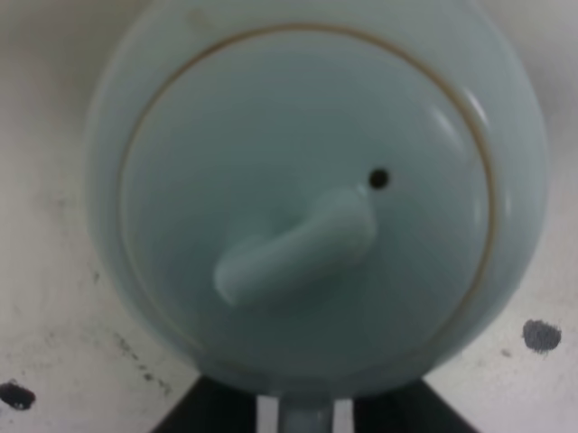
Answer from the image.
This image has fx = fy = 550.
how far away is point (x=18, y=365) from point (x=31, y=317)
Measure in centimeters. Answer in JSON.

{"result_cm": 1.8}

Work out how far point (x=31, y=317) is from the camera's viewpoint. Measure in centimeters. Answer in JSON.

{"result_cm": 16.2}

How far does point (x=60, y=112) lie from the point of view of this shot (centimeters)? Answer in JSON.

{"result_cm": 14.3}

Is the distance from the camera to point (x=515, y=26) greater than the distance to point (x=63, y=289)? Answer in JSON.

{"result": false}

